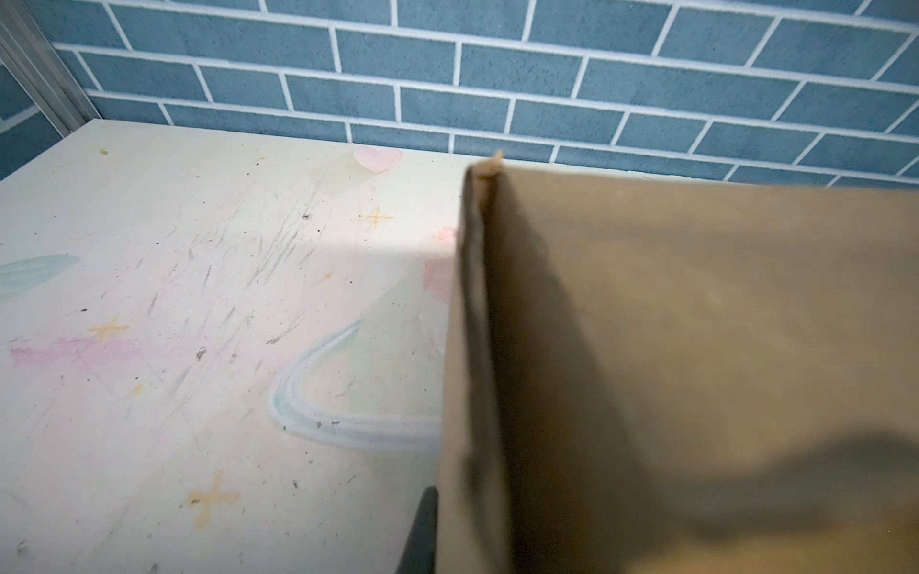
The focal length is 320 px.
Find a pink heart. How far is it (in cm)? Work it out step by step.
Position in the image: (378, 160)
Endpoints: (354, 158), (398, 162)
Size in the image = √((398 − 354)² + (162 − 158)²) = 44 px
Physical size ≈ 4.7 cm
Distance from the camera = focal length × physical size / size in the image = 320 × 4.7 / 44 = 34.2 cm
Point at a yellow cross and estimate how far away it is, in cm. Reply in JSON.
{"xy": [212, 497], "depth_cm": 16.1}
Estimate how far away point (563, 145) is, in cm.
38.8
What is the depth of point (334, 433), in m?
0.18
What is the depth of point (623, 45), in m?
0.31
